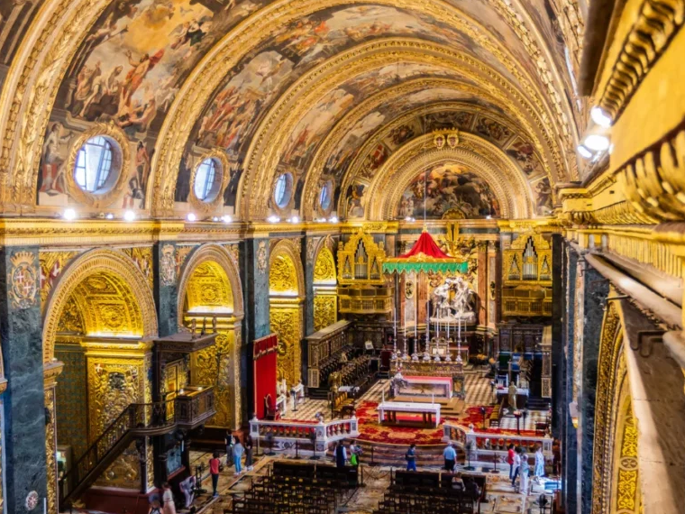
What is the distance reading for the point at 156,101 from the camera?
18.7 metres

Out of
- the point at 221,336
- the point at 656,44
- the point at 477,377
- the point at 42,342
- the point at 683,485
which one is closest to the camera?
the point at 656,44

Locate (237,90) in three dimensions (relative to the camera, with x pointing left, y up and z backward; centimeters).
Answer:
(296, 467, -2182)

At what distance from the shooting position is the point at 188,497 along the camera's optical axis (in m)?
19.5

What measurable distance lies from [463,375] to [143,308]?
17150 mm

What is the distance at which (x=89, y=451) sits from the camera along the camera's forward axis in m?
19.0

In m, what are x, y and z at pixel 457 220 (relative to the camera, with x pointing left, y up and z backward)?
(-5.77, 1.82, -39.39)

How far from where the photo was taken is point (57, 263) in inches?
637

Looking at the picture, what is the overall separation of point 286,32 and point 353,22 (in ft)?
6.72

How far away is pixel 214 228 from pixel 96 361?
19.3ft

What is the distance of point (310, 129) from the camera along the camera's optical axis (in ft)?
94.2

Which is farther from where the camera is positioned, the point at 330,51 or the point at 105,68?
the point at 330,51

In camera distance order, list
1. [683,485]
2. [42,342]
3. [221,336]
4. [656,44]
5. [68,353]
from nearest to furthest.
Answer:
[656,44]
[683,485]
[42,342]
[68,353]
[221,336]

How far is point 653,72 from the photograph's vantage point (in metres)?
1.97

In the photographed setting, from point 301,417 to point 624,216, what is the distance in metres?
24.3

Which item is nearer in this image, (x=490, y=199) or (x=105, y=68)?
(x=105, y=68)

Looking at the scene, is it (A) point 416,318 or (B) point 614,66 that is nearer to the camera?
(B) point 614,66

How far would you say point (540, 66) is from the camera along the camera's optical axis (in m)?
10.7

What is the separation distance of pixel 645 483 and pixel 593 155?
5079 millimetres

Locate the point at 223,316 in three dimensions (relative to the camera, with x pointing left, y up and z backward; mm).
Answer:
(3913, -1935, -25128)

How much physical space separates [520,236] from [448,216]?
4983 millimetres

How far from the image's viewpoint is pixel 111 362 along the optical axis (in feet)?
64.2

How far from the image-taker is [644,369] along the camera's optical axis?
3.24 m
